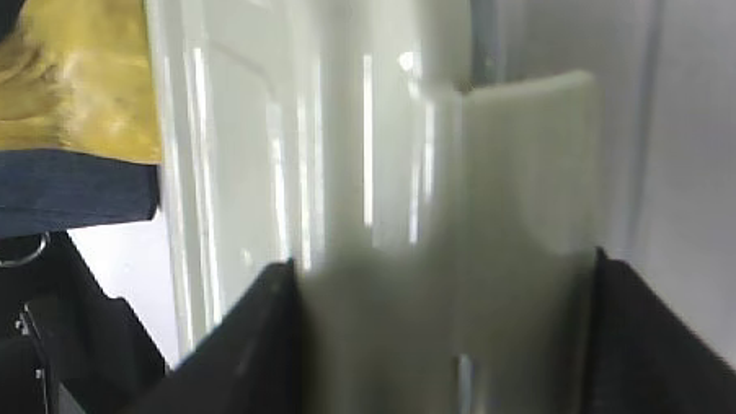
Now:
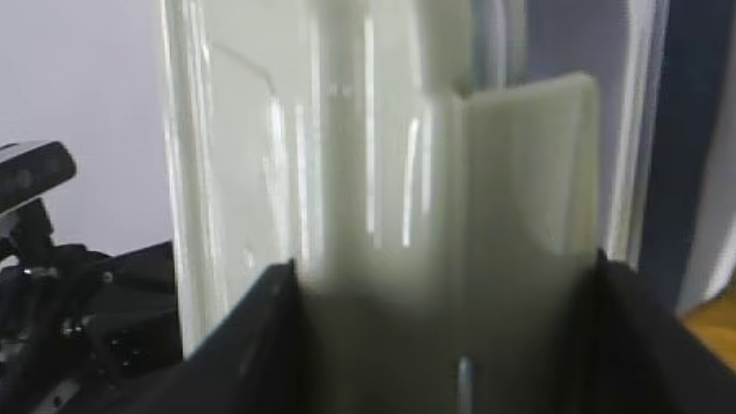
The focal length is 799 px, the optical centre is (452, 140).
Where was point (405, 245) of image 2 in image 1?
moved
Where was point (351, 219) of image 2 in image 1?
moved
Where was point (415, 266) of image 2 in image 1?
moved
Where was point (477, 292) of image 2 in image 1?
moved
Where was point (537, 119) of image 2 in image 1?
moved
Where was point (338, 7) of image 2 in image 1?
moved
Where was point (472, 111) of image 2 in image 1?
moved
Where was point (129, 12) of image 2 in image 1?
out of view
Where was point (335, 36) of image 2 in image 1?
moved
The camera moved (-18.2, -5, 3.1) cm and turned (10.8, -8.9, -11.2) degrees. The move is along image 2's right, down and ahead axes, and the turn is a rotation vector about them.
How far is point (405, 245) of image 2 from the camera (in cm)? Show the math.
In image 1: it moved, so can't triangulate
Estimated depth ≈ 9.4 cm
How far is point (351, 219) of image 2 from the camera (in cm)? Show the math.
In image 1: it moved, so can't triangulate
Estimated depth ≈ 9.9 cm
